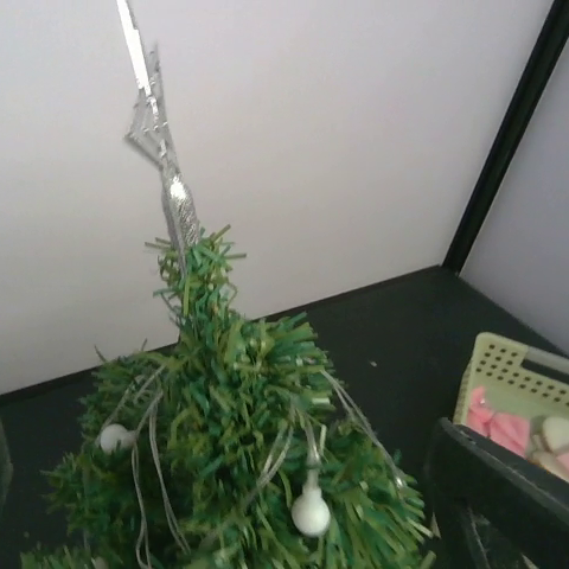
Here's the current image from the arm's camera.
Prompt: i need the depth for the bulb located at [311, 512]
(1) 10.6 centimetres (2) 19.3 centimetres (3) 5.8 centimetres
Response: (2)

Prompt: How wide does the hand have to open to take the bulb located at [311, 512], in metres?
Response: 0.015 metres

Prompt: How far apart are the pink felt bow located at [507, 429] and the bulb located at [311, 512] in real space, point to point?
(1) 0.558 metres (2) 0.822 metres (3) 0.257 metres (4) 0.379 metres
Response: (1)

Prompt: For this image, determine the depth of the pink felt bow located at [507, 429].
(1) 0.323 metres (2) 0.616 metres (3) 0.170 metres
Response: (2)

